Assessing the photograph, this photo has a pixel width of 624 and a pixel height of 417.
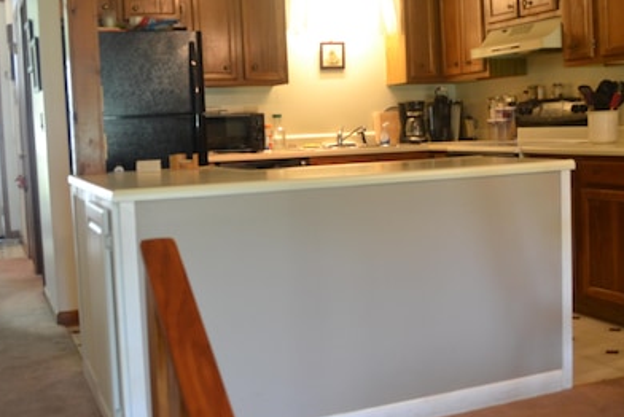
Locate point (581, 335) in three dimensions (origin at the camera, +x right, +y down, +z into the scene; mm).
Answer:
(1323, 620, 3961)

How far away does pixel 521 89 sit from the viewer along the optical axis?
554cm

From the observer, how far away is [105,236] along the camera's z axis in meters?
2.56

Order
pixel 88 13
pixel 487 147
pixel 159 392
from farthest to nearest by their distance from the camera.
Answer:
pixel 487 147, pixel 88 13, pixel 159 392

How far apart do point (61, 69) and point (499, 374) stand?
294 centimetres

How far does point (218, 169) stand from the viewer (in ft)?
10.5

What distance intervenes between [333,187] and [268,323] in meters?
0.50

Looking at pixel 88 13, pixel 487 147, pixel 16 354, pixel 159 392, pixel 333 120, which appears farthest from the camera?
pixel 333 120

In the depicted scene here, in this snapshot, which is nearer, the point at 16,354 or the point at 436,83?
the point at 16,354

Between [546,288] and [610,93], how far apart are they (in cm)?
193

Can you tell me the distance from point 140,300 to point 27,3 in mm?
3335

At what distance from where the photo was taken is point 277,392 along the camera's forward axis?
2.68 metres

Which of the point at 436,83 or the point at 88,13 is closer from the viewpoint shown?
the point at 88,13

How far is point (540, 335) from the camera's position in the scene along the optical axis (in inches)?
122

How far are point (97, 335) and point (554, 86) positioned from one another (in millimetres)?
3473

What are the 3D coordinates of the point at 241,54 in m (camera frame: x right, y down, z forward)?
(-0.48, -1.04, 5.48)

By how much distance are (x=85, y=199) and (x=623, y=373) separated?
2263 millimetres

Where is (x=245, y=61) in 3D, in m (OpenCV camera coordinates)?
(-0.45, -1.00, 5.50)

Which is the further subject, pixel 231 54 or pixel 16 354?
pixel 231 54

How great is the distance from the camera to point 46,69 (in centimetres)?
451

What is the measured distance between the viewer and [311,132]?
5.98 metres

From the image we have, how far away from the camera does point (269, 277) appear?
2.66m

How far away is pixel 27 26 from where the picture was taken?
517 centimetres
